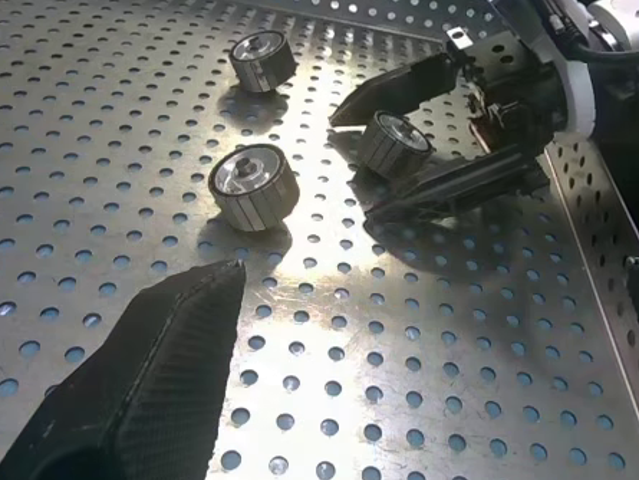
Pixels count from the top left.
Q: How far away does pixel <460, 338> sit from the point where this was shot? Tell me briefly.
A: Somewhere near 22.7 centimeters.
Q: distance camera pixel <562, 213>
Tell me briefly.
A: 29.7 centimeters from the camera.
Q: Say which is nearer to the lens: pixel <530, 400> or pixel <253, 138>. Tell me briefly.
A: Looks like pixel <530, 400>.
Q: I'd like the distance from the camera to pixel <425, 227>. Tell me briefly.
A: About 27.4 centimeters from the camera.
Q: What's the distance from my viewpoint to pixel <461, 196>? Tell me briefly.
A: Looks like 26.7 centimeters.
Q: what depth is pixel <609, 20> at
Tell me briefly.
A: Around 23.1 centimeters.
Q: Pixel <253, 138> and pixel <460, 338>: distance? Tell me briefly.
A: About 15.5 centimeters.
